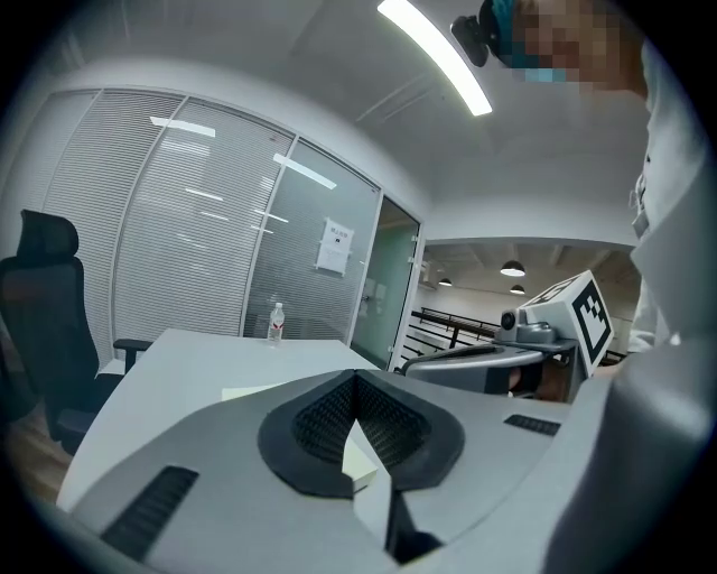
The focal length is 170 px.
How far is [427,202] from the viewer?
2.465m

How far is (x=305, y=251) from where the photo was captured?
4.654 ft

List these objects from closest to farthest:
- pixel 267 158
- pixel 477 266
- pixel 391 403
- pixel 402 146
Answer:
pixel 391 403 < pixel 267 158 < pixel 402 146 < pixel 477 266

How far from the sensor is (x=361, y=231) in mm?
1747

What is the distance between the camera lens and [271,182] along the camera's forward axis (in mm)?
1147

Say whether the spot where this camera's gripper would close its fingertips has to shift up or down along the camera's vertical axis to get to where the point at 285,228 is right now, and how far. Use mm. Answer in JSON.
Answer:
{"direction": "up", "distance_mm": 551}

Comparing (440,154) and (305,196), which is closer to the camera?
(305,196)

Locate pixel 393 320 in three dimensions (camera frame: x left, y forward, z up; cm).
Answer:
(-53.7, 238.2, -45.3)

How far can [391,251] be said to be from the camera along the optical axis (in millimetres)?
2213

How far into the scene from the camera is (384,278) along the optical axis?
219.5 cm

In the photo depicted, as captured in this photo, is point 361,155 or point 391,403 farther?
point 361,155

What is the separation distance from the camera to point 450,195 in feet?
7.574

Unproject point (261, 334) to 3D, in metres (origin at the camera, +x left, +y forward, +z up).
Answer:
(0.789, 1.273, -0.382)

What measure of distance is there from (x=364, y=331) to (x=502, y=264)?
3.418m

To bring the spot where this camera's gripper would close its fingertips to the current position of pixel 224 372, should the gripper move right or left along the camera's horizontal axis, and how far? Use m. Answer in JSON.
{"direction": "left", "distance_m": 0.456}

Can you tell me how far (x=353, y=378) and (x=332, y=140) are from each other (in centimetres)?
207.6

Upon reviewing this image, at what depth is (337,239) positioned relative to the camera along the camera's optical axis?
159.4 centimetres

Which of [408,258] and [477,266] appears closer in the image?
[408,258]

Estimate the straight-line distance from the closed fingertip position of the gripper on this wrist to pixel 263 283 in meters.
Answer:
1.357

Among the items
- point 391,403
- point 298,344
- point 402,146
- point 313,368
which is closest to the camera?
point 391,403

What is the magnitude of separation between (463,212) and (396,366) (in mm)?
2539

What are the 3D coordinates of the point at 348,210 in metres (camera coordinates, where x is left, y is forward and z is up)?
(0.077, 1.621, 0.799)

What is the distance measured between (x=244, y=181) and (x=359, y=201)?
110.5 centimetres

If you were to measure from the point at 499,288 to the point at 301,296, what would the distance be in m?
4.006

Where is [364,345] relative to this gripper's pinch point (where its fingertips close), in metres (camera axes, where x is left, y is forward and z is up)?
(-0.105, 2.178, -0.746)

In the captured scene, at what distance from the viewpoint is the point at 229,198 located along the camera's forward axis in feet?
3.229

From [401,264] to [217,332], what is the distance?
88.56 inches
